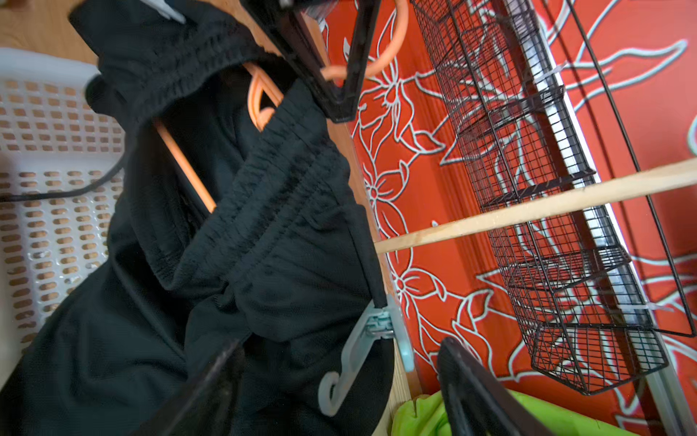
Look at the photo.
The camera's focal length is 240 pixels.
1. Determine how far the end effector tips are from the white basket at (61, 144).
About 13.5 in straight-line.
